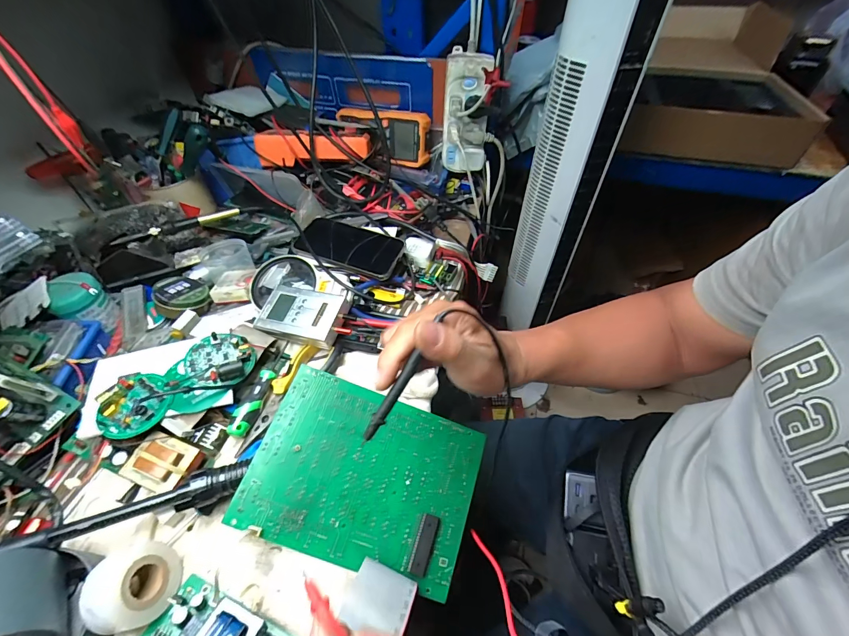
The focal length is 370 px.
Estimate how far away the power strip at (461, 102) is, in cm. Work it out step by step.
Opposite edges: (472, 52), (460, 173)
True span ≈ 21.2 cm
Span in pixels = sqrt((472 - 460)^2 + (173 - 52)^2) = 122 px
Depth = focal length * true span / span in pixels = 370 * 21.2 / 122 = 64.3 cm
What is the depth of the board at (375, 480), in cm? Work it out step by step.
Opposite edges: (256, 452), (465, 531)
True span ≈ 22.6 cm
Span in pixels = sqrt((465 - 256)^2 + (531 - 452)^2) = 223 px
Depth = focal length * true span / span in pixels = 370 * 22.6 / 223 = 37.5 cm
